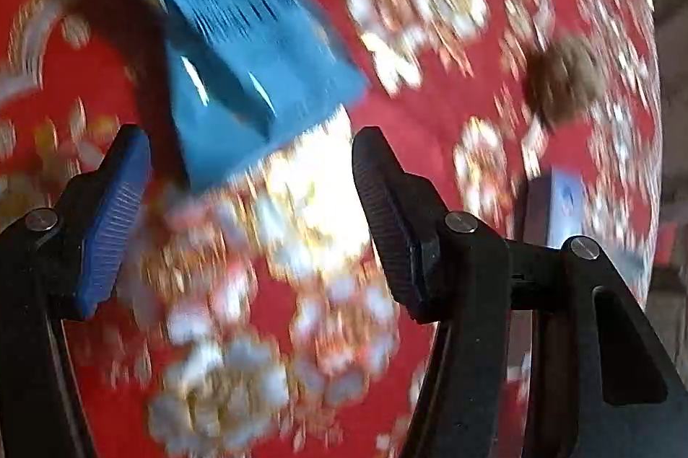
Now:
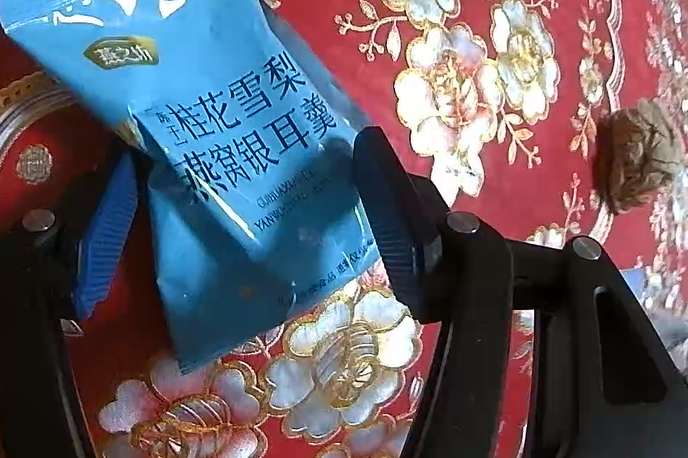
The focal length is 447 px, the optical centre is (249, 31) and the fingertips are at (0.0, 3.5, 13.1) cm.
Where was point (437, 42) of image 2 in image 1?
out of view
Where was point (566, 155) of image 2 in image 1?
[496, 71]
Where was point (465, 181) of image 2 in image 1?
[405, 72]
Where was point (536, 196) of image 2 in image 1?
[470, 100]
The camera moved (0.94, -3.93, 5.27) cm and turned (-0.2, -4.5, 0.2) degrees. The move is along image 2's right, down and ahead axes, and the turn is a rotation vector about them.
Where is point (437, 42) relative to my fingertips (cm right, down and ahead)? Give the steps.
In image 1: out of view, so can't triangulate
Estimated depth ≈ 17.5 cm
Right of the camera ≈ 7.9 cm
Down from the camera ≈ 0.5 cm
Offset = (right, down, depth) − fingertips = (7.9, 0.5, 17.5) − (0.0, 3.5, 13.1) = (7.9, -3.0, 4.4) cm
Between the fingers? no
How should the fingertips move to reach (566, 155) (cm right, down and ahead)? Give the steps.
In image 1: (496, 71)
Lens distortion: too large to triangulate
Estimated depth ≈ 17.7 cm
Right of the camera ≈ 16.0 cm
Down from the camera ≈ 6.3 cm
Offset = (right, down, depth) − fingertips = (16.0, 6.3, 17.7) − (0.0, 3.5, 13.1) = (16.0, 2.8, 4.6) cm
Between the fingers? no
